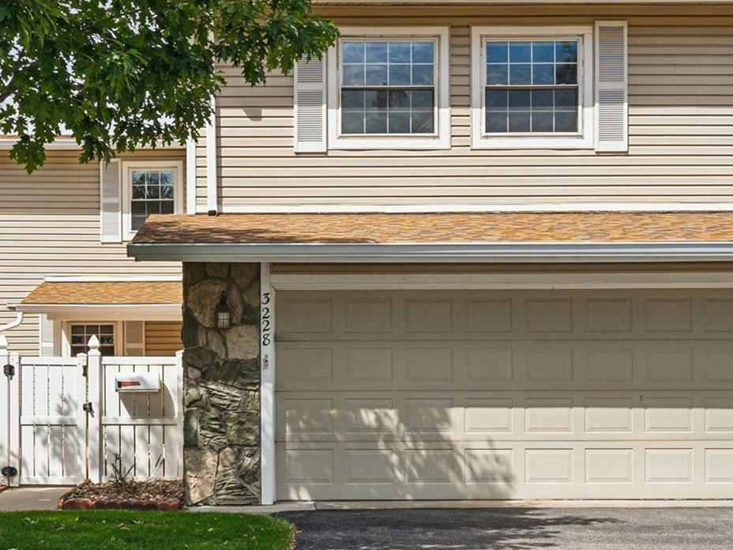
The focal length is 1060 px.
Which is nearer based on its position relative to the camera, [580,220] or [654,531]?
[654,531]

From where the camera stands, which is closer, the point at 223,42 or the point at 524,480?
the point at 223,42

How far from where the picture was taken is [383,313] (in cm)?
1049

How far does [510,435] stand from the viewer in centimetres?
1053

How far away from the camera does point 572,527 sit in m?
9.07

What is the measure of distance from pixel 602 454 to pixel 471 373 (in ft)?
5.04

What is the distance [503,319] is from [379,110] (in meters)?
2.60

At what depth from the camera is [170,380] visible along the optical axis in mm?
12000

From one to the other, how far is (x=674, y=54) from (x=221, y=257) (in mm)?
5372

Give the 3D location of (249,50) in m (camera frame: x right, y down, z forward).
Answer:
(-0.96, -1.86, 8.75)

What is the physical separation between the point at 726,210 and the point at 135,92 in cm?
658

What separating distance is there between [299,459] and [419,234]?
2.52 metres

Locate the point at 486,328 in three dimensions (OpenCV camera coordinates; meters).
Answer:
(1.20, 0.53, 10.51)

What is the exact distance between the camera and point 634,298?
1055 centimetres

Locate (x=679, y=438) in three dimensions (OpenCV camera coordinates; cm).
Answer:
(311, 162, 1053)

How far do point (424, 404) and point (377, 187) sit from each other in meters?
2.38

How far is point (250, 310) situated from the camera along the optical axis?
10.2m

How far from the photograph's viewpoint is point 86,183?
18182 millimetres

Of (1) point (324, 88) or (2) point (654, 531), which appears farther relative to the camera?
(1) point (324, 88)

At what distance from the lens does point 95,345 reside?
12.0 metres

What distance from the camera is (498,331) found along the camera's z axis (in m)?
10.5
